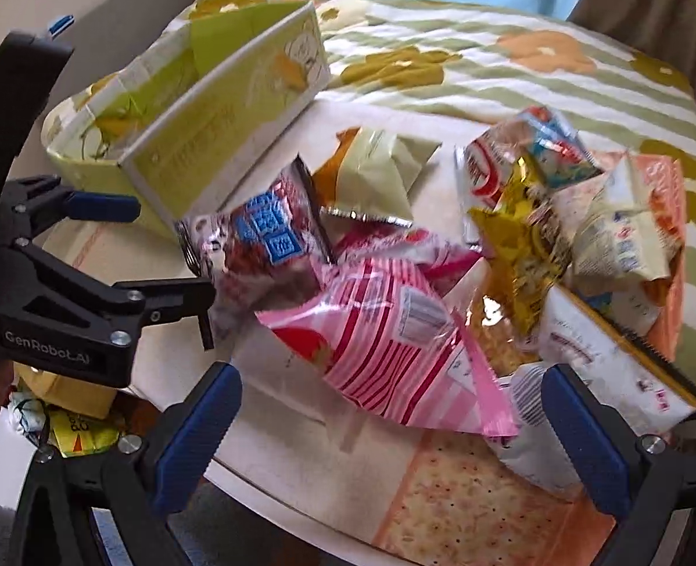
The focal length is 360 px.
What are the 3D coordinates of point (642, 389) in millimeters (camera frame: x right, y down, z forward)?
(139, 55, 123)

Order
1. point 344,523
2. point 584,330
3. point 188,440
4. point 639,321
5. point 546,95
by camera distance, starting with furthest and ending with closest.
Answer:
point 546,95 > point 344,523 > point 639,321 > point 584,330 > point 188,440

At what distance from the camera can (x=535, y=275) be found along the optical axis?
7.86 inches

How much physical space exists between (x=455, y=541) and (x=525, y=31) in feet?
3.873

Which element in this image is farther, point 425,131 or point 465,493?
point 425,131

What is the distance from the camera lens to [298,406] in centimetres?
25.4

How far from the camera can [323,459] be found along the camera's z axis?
0.227 m

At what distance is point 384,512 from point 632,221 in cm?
23.8

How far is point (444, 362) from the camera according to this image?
16.0 cm

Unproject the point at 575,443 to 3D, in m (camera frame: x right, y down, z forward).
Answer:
(0.063, 0.047, 0.079)

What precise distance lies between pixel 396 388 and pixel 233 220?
0.569 feet

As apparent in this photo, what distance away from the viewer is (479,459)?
205mm

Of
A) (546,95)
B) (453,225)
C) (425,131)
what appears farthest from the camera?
(546,95)

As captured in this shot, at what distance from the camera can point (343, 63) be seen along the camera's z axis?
82.0cm

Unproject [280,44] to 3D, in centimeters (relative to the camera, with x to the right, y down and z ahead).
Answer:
(-8.0, -25.2, 31.6)

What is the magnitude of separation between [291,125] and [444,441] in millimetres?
380

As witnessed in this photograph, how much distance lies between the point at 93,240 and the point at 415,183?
1.408 ft

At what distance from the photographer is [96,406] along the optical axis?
87.8cm

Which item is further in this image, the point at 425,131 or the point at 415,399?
the point at 425,131

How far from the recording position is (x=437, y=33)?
0.835 m

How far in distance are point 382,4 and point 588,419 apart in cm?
132.6

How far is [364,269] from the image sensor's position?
182 mm

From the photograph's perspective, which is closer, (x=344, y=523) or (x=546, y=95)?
(x=344, y=523)
